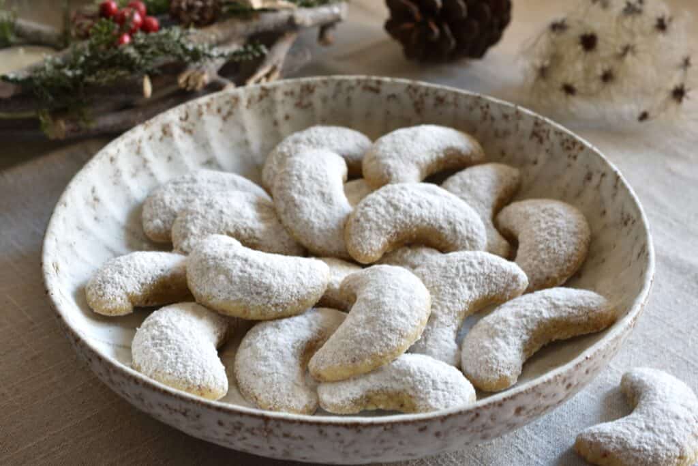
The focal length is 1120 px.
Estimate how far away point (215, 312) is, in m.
0.472
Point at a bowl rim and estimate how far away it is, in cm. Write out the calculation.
Position in the image: (347, 418)
Edges: (46, 275), (652, 280)
Size in pixels = sqrt((652 - 46)^2 + (280 - 275)^2) = 606 px
Physical size: about 22.6 cm
Distance = focal length * physical size / size in pixels = 1120 * 22.6 / 606 = 41.8 cm
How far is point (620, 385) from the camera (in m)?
0.489
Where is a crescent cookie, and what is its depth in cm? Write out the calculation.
Position in the image: (400, 387)
Edges: (319, 395), (468, 382)
Size in pixels = sqrt((468 - 319)^2 + (395 - 382)^2) = 150 px
Physical size: about 5.8 cm
Distance = focal length * physical size / size in pixels = 1120 * 5.8 / 150 = 43.3 cm
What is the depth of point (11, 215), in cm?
58.9
